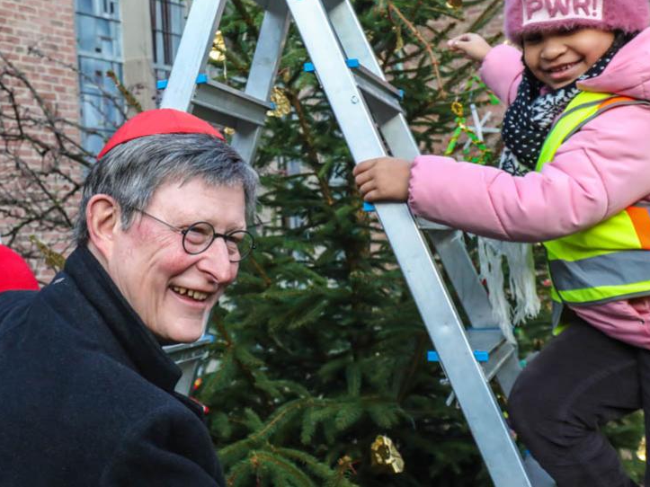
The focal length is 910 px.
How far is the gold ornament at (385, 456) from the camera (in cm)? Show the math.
Edges: (377, 435), (399, 473)
True size: about 13.6 cm
Apparent size = sqrt((399 - 377)^2 + (473 - 435)^2) = 44 px
Distance = focal length * true size / apparent size = 910 * 13.6 / 44 = 281.3 cm
